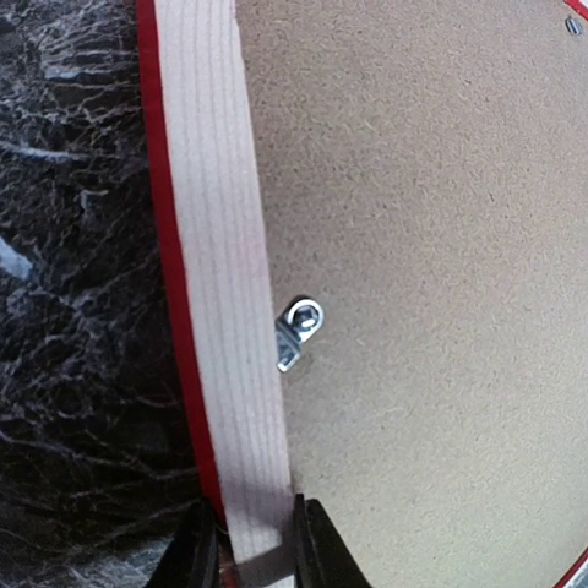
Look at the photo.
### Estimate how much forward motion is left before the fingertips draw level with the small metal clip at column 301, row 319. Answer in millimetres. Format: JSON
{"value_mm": 19}

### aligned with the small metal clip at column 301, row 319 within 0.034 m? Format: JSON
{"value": false}

